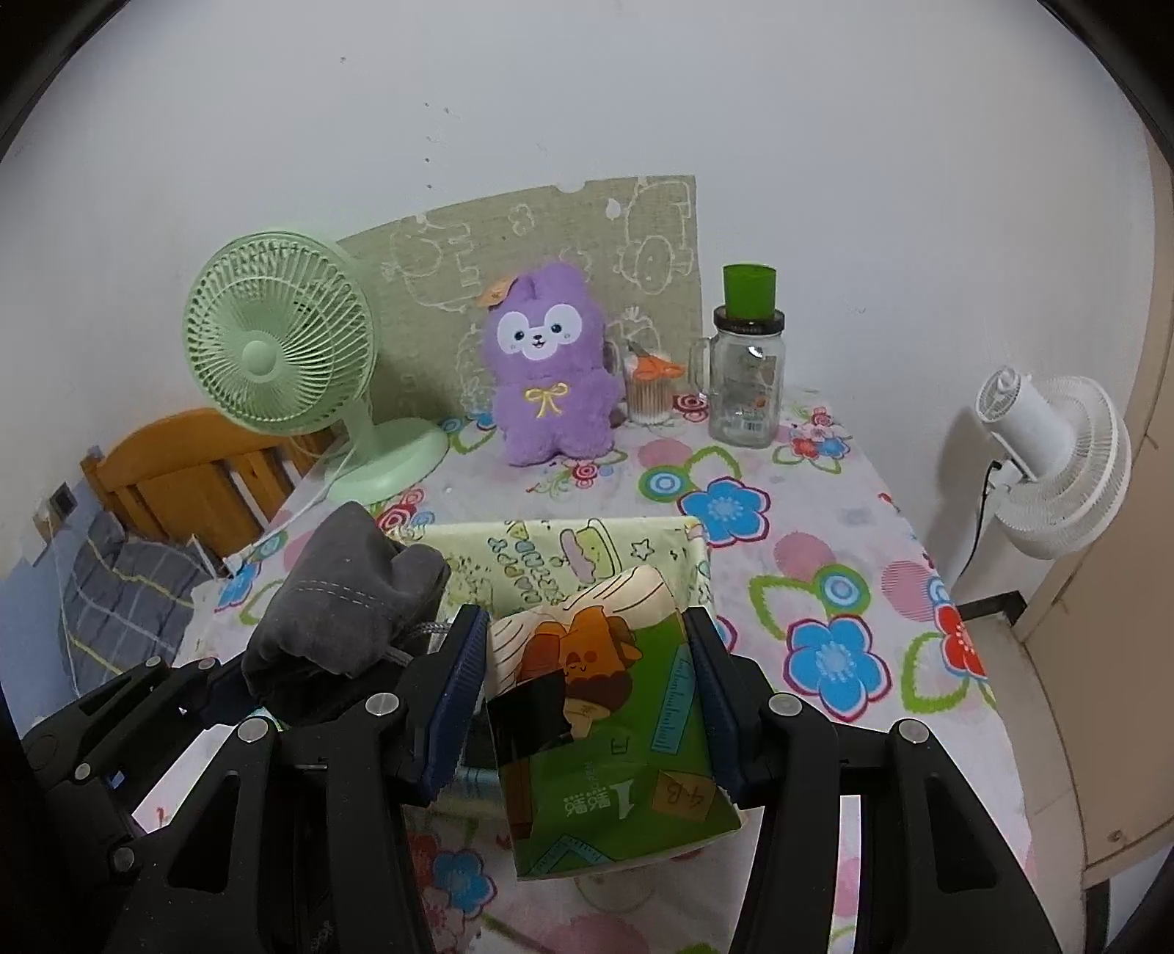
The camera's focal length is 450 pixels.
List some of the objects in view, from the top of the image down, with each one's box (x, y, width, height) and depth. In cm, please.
green desk fan: [183, 232, 265, 272], 30.5 cm
purple plush toy: [483, 262, 140, 204], 44.2 cm
green plastic cup: [723, 263, 54, 58], 36.4 cm
glass jar: [689, 306, 96, 142], 41.0 cm
cotton swab container: [624, 353, 53, 72], 50.0 cm
gray cloth pouch: [242, 503, 208, 222], 10.3 cm

